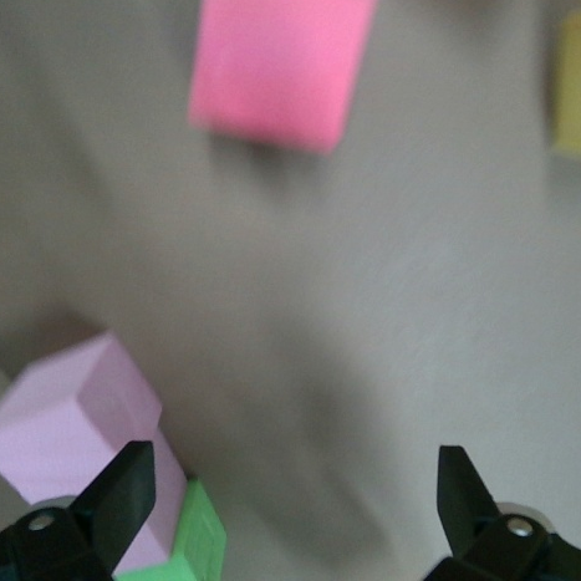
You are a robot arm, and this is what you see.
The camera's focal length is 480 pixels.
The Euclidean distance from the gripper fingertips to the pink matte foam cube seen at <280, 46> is 6.1 in.
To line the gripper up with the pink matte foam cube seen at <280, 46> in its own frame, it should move 0.3 in to the left and 6.0 in up.
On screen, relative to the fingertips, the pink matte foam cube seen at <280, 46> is higher.
